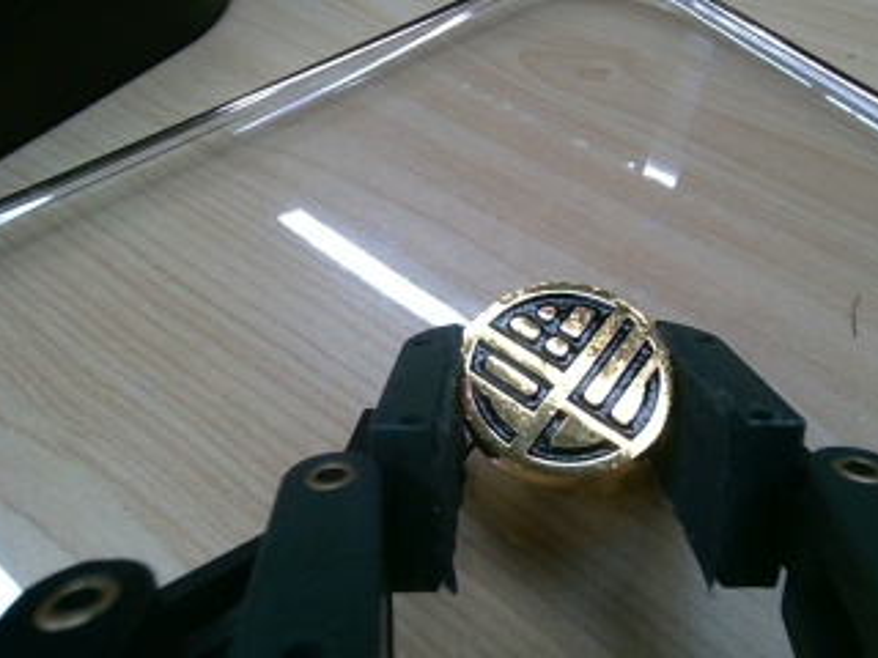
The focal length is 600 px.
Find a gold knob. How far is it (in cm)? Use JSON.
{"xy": [566, 393], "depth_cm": 8.7}
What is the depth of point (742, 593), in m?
0.099
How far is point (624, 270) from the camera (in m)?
0.137
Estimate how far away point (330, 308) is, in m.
0.134
